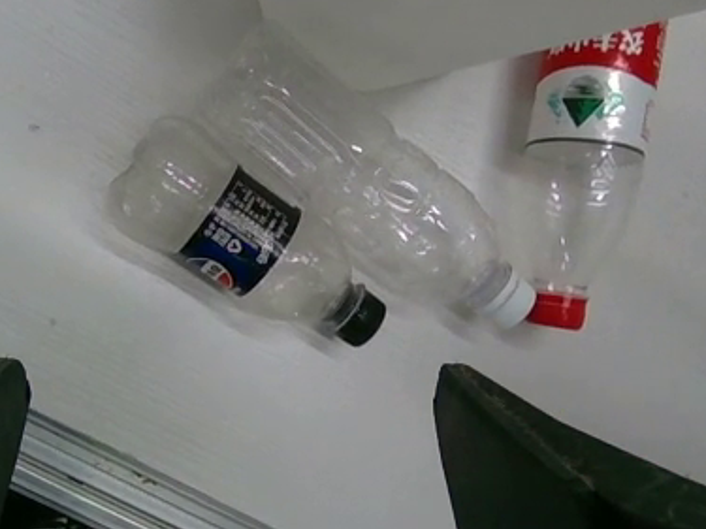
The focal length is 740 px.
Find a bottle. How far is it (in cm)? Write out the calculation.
Position in the image: (185, 202)
Endpoints: (134, 159), (369, 336)
Size in the image = √((369 - 134)² + (336 - 159)²) = 294 px
Physical size ≈ 15.3 cm
Depth = focal length × physical size / size in the image = 740 × 15.3 / 294 = 38.5 cm
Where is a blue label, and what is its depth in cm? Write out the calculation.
Position in the image: (249, 226)
Endpoints: (211, 280), (272, 192)
Size in the image = √((272 - 211)² + (280 - 192)²) = 107 px
Physical size ≈ 5.3 cm
Depth = focal length × physical size / size in the image = 740 × 5.3 / 107 = 36.7 cm
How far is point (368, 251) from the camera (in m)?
0.42
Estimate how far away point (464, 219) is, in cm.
41.3
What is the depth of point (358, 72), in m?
0.37
